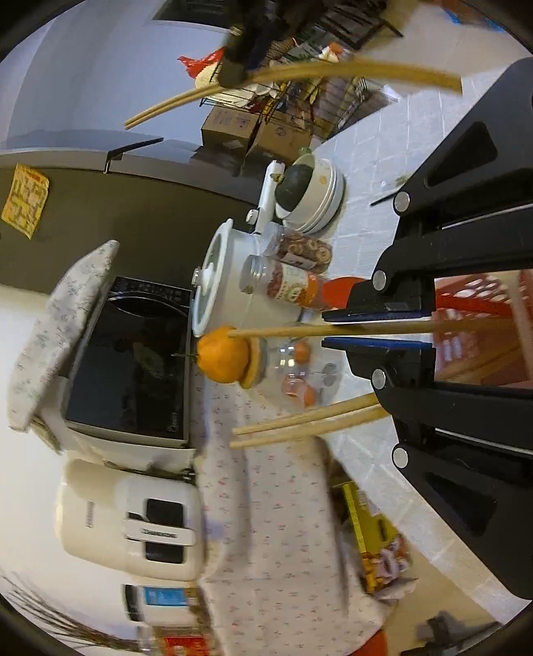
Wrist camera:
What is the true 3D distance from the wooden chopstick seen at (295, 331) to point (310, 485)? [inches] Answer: 17.8 inches
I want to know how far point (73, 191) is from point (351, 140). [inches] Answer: 32.2 inches
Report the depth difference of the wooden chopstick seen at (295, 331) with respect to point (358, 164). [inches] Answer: -9.4 inches
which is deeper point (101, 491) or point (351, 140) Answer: point (351, 140)
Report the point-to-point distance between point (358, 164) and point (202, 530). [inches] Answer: 28.6 inches
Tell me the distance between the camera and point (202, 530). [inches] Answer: 13.2 inches
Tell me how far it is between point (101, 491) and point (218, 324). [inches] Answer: 15.5 inches
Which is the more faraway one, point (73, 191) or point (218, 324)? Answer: point (73, 191)
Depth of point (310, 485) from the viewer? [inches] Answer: 17.4 inches
